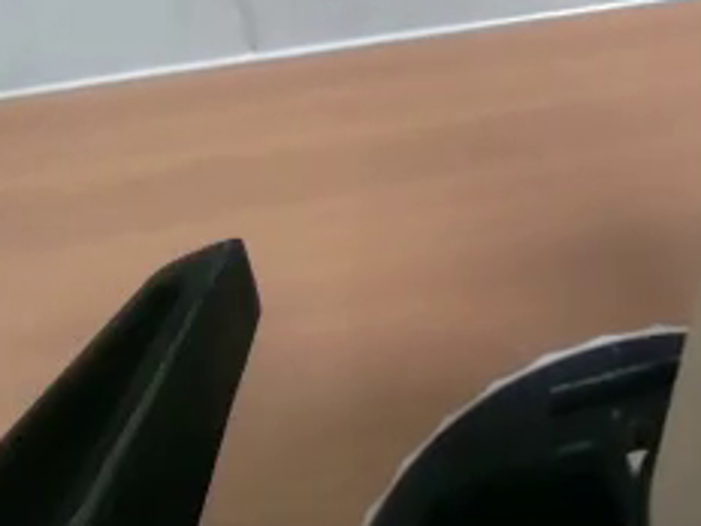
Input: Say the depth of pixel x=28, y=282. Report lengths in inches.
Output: 20.2
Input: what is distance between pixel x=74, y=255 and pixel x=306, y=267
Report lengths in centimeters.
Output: 11.7
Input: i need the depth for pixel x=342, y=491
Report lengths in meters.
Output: 0.406
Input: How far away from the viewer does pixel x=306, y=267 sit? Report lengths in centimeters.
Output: 49.5
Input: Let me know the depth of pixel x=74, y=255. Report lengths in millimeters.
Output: 522
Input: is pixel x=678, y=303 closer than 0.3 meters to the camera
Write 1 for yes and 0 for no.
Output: 0
